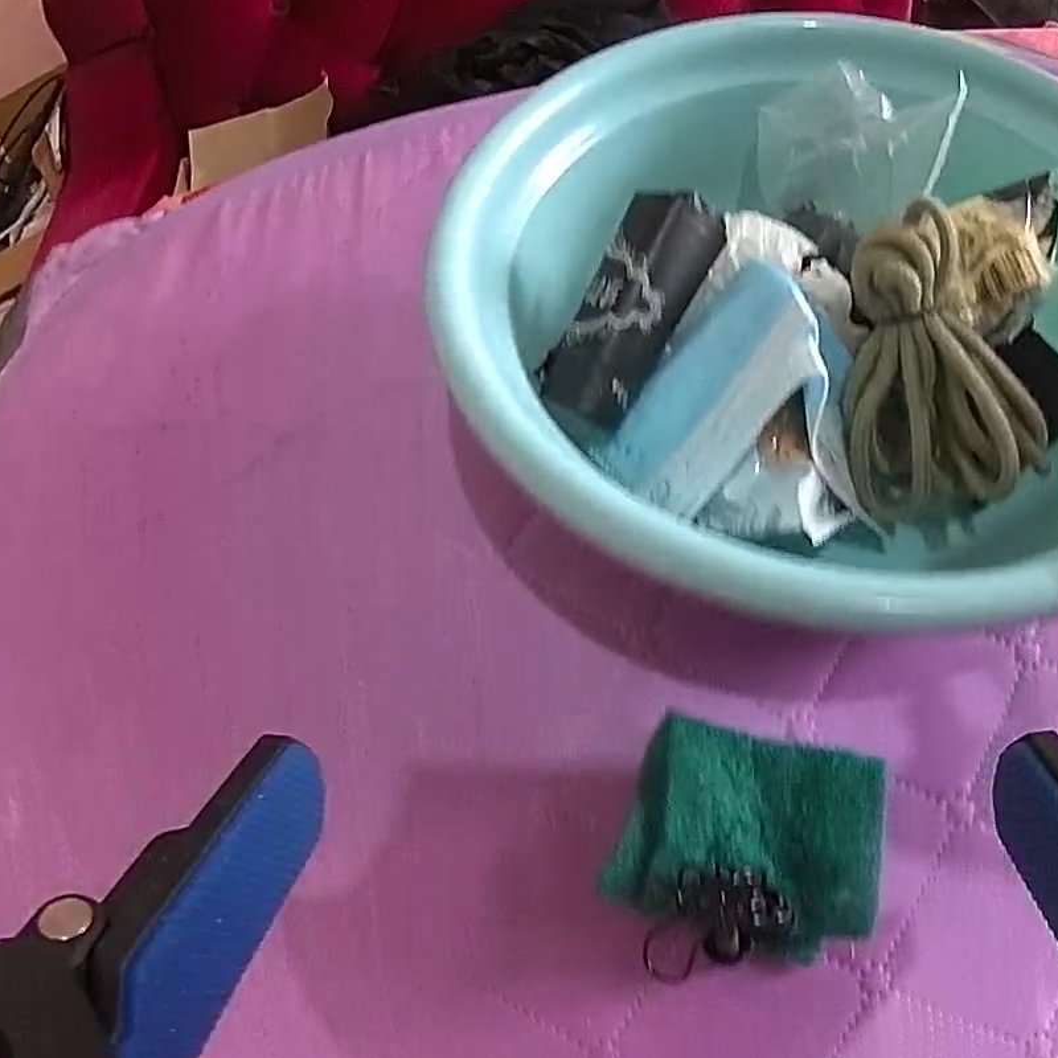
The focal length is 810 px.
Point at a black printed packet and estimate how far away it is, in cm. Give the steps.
Location: (668, 236)
Edge pixels: (590, 283), (674, 328)
Span in pixels = sqrt((674 - 590)^2 + (328 - 283)^2) = 95 px
Real span ≈ 3.0 cm
Distance = focal length * real span / span in pixels = 810 * 3.0 / 95 = 25.6 cm
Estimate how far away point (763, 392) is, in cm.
21.8
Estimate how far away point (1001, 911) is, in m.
0.214
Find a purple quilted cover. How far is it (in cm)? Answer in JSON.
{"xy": [220, 516], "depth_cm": 29.6}
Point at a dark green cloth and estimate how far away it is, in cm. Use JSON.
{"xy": [794, 815], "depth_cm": 23.0}
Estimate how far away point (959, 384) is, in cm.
23.5
